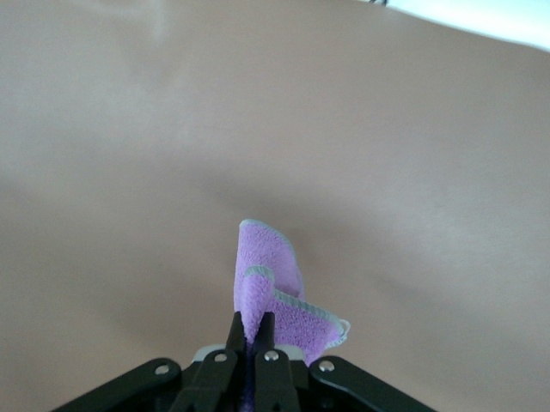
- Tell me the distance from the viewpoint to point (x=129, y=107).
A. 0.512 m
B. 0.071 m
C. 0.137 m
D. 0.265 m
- A.
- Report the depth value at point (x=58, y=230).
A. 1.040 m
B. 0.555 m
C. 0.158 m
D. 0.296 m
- B.
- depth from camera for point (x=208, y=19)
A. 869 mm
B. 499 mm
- B.
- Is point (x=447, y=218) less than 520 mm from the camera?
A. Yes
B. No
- A.
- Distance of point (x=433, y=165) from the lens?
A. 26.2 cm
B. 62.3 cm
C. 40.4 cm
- C.
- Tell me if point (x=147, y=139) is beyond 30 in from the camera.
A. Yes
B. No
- B.
